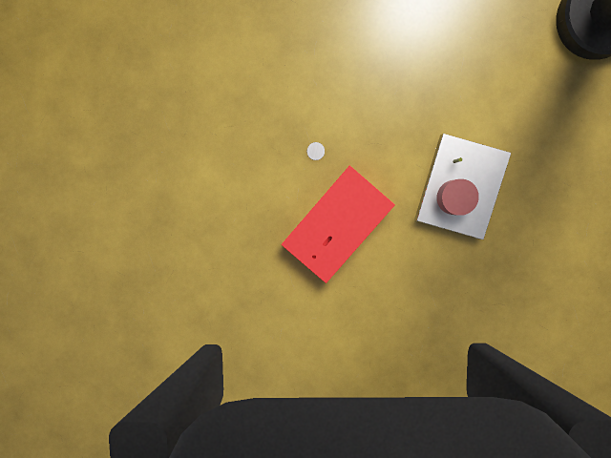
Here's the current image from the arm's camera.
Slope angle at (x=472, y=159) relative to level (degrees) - 0 degrees
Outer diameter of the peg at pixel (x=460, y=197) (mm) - 40 mm
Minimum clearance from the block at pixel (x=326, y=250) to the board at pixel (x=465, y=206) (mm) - 31 mm
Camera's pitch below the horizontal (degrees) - 86 degrees
